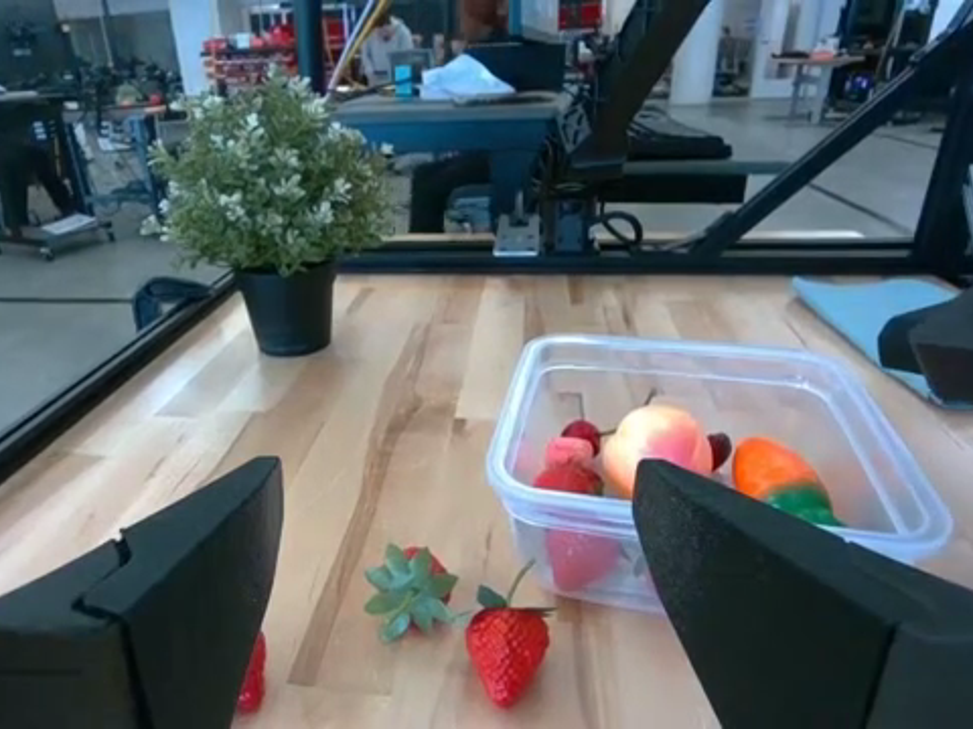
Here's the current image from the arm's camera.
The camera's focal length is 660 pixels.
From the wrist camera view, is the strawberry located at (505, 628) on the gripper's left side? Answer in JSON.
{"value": false}
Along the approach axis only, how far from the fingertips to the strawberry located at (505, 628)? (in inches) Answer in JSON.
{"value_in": 4.4}
